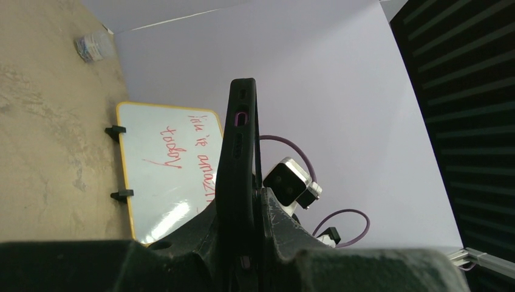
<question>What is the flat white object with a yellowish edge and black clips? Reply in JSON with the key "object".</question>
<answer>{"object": "whiteboard"}</answer>
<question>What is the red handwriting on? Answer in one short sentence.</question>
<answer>The red handwriting is on the whiteboard.</answer>
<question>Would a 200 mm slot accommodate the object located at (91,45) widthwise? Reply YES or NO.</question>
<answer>YES</answer>
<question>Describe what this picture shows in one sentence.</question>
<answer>A tilted view past a dark gripper shows a whiteboard with red handwriting in front of a pale wall, with a brown surface on the left and part of a robot with purple cables on the right.</answer>
